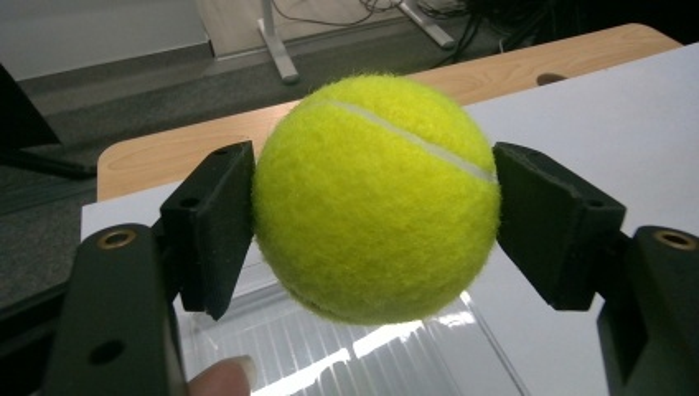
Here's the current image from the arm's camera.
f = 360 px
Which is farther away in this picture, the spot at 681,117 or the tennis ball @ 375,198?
spot at 681,117
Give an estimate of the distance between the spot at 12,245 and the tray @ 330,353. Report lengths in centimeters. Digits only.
123.2
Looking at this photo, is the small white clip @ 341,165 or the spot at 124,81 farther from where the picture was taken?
Not found.
